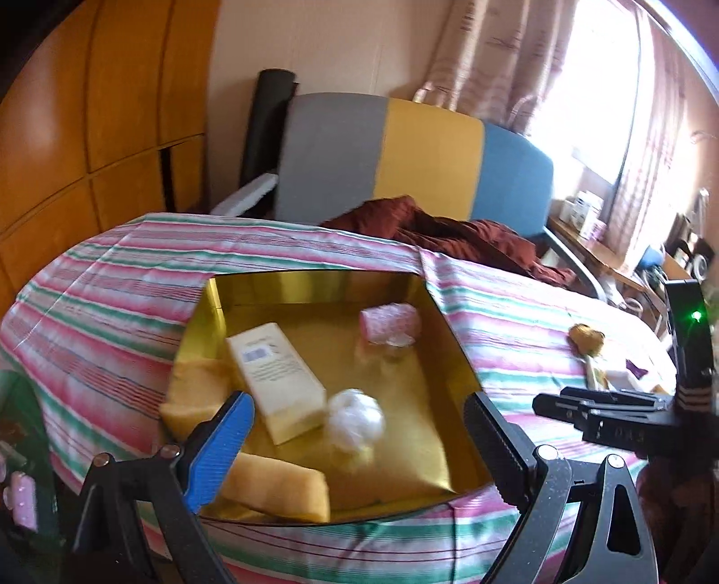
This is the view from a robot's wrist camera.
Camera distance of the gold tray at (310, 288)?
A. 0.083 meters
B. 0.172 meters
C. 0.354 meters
C. 0.354 meters

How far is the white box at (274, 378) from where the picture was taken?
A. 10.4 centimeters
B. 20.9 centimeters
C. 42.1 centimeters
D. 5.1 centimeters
B. 20.9 centimeters

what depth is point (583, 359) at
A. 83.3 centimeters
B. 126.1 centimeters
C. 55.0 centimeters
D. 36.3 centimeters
D. 36.3 centimeters

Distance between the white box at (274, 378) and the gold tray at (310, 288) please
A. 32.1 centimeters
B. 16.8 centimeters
B. 16.8 centimeters

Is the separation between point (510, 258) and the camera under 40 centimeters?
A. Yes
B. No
B. No

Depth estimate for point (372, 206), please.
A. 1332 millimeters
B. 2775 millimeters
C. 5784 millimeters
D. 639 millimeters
D. 639 millimeters

